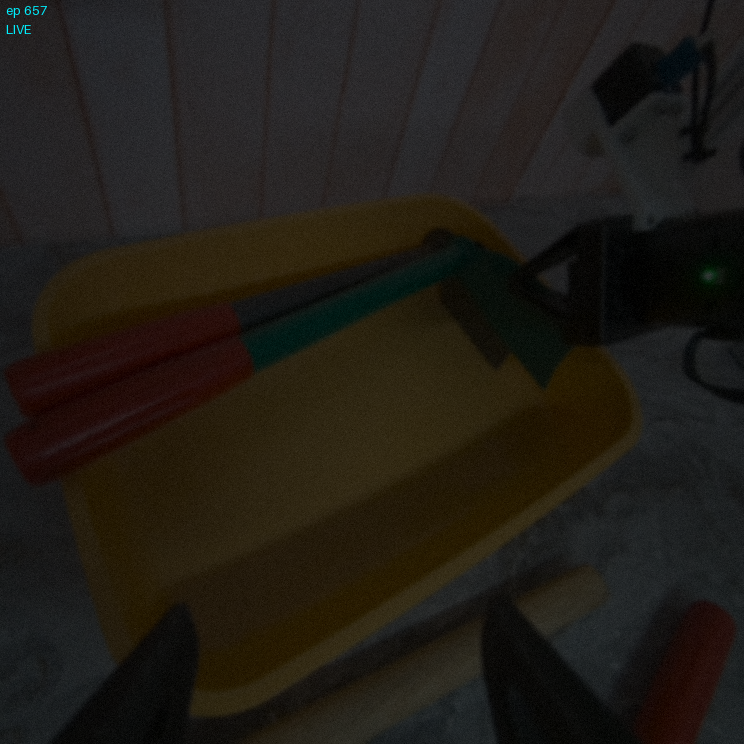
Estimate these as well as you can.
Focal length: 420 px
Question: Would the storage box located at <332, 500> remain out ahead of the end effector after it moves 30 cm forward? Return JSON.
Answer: {"value": false}

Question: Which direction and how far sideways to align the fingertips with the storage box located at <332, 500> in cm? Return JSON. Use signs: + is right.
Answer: {"right_cm": -0.4}

